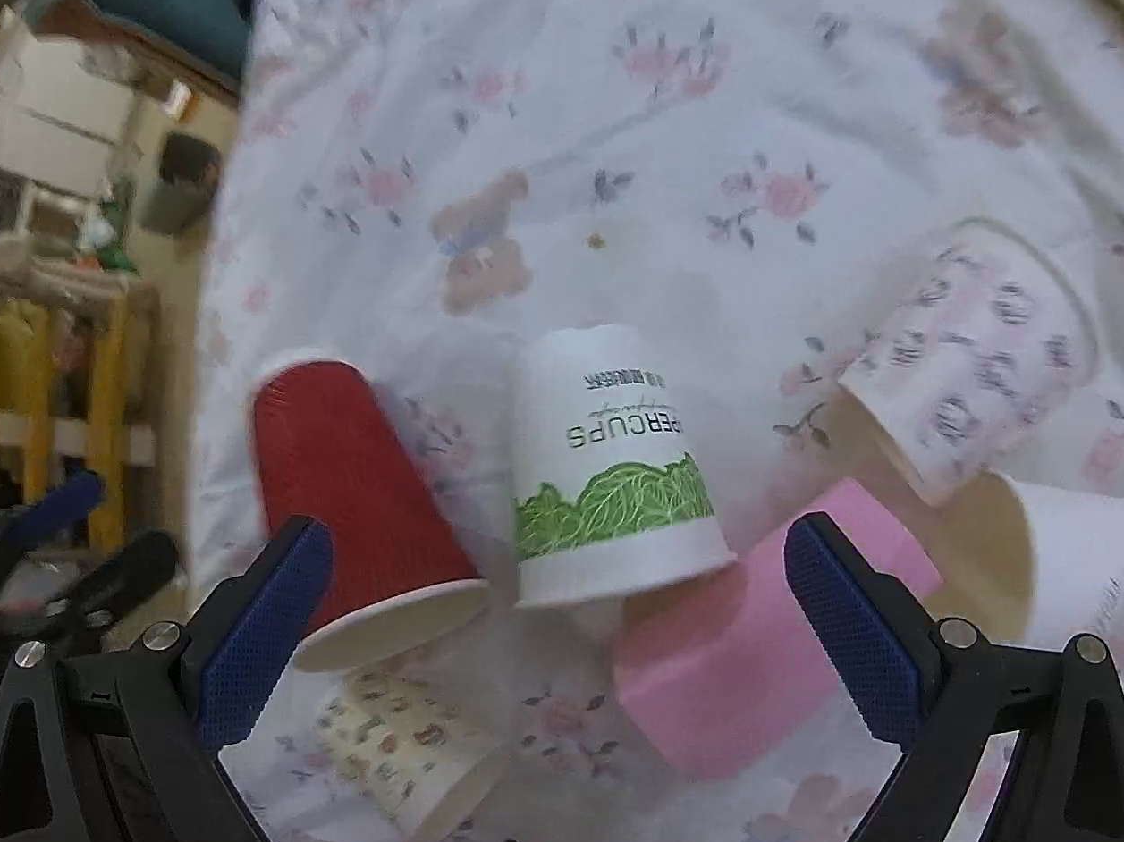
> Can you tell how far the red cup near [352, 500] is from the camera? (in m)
0.187 m
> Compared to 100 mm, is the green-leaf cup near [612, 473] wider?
no
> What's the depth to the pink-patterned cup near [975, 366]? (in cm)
11.6 cm
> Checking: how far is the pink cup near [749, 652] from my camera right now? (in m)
0.133 m
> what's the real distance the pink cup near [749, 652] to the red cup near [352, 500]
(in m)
0.143 m
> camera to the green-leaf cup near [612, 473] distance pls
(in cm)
15.0 cm
